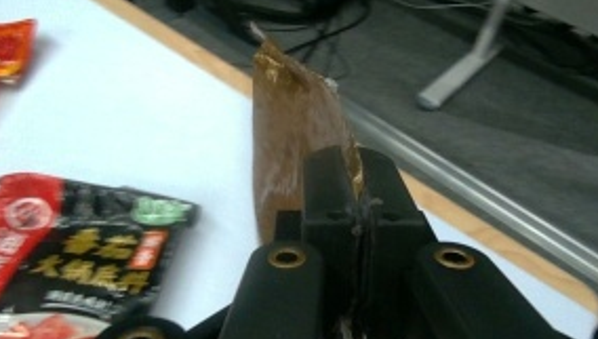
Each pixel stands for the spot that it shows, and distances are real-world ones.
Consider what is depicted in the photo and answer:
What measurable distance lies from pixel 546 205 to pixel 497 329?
1.38 m

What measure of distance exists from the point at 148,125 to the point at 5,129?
0.12 metres

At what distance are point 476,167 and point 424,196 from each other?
1.01m

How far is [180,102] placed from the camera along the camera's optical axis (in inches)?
17.85

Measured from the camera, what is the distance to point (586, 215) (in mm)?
1254

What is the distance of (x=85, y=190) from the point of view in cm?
34.0

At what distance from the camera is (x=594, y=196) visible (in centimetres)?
130.1

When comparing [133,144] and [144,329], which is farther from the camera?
[133,144]

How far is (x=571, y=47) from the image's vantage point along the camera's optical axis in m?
1.79

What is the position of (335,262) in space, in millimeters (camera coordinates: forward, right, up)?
(80, 6, -16)

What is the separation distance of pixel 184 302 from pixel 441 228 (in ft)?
0.69

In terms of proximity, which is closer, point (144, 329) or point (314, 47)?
point (144, 329)

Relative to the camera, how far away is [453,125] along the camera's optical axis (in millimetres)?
1443

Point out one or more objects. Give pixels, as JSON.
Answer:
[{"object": "brown packet", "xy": [295, 140]}]

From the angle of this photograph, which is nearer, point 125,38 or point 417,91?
point 125,38

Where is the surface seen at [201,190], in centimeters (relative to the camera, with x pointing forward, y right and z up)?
(38.5, -8.2, -1.8)

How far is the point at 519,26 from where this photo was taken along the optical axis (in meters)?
1.85

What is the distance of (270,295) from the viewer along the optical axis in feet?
0.21
